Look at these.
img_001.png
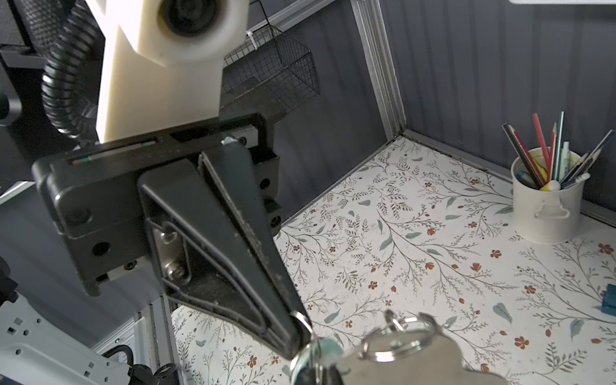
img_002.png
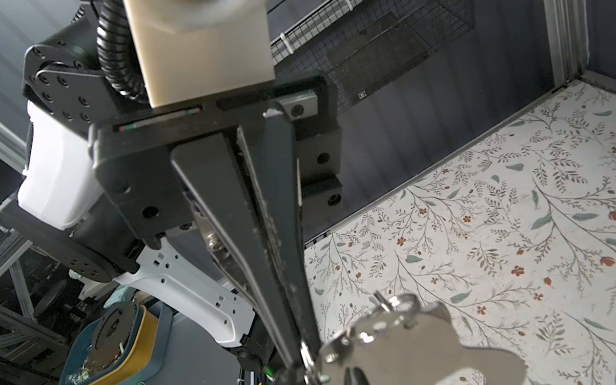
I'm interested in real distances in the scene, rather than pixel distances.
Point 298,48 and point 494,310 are 51.8 centimetres apart.
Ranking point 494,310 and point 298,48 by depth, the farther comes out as point 298,48.
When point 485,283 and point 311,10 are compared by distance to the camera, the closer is point 485,283.
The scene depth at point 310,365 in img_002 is 9.2 centimetres.
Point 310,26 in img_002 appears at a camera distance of 58.5 centimetres.
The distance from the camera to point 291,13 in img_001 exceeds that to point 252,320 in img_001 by 56.0 centimetres.
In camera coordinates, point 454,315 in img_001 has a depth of 49.6 centimetres.
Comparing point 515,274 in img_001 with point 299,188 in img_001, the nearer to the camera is point 515,274 in img_001.
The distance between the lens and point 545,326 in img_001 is 43.6 centimetres.
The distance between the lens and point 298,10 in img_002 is 57.8 centimetres.
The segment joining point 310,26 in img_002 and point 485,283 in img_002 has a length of 49.8 centimetres.
